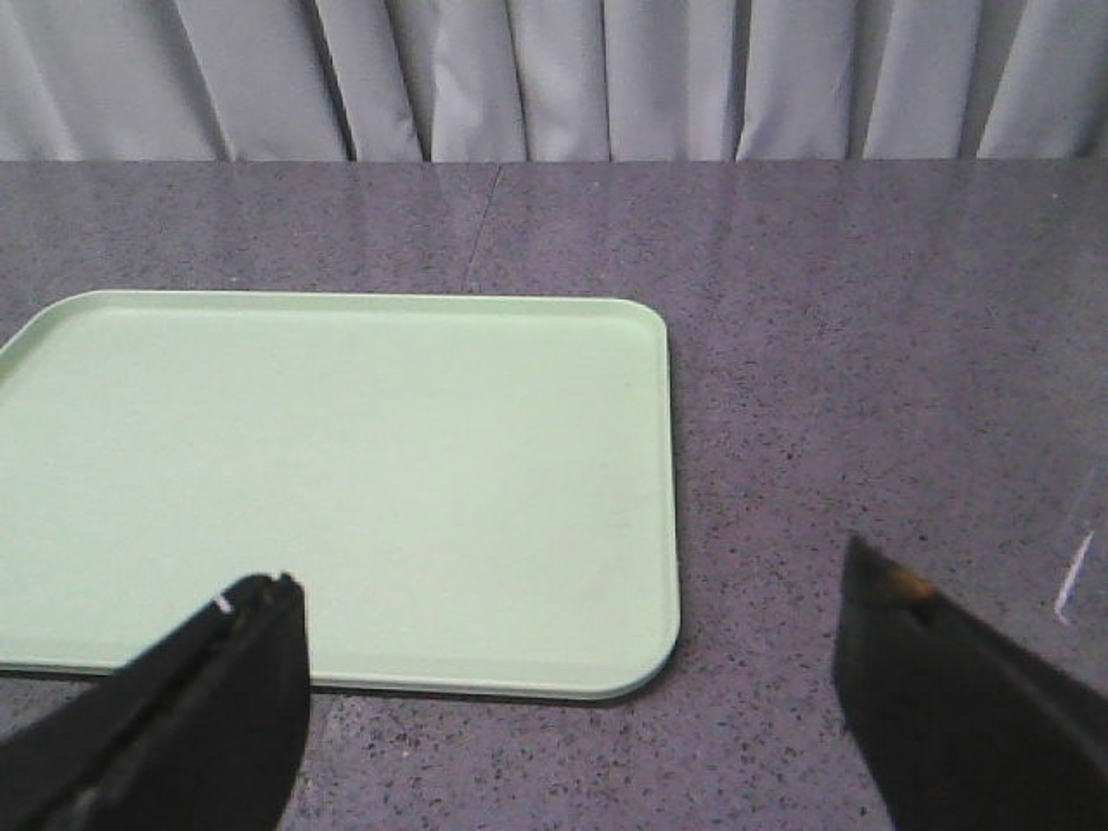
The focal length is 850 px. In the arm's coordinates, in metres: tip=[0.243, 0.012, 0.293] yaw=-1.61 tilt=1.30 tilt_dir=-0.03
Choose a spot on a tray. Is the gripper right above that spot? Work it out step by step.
Tray: pixel (452, 463)
Going straight down, the gripper lands: below the picture
Error right in the picture ≈ -0.062 m
Error up in the picture ≈ 0.240 m
Picture right, in the arm's axes = (cos(yaw), sin(yaw)) = (cos(-1.61), sin(-1.61)) = (-0.039, -0.999)
Picture up, in the arm's axes = (-sin(yaw), cos(yaw)) = (0.999, -0.039)
Move = error right × picture right + error up × picture up = -0.062 × (-0.039, -0.999) + 0.240 × (0.999, -0.039) = (0.242, 0.053) m
Target = tip + move = (0.243, 0.012) + (0.242, 0.053) = (0.485, 0.065) m
Distance to move = √(0.242² + 0.053²) = 0.248 m
Lined up (within 0.02 m)? 0.248 ≥ 0.02, so no
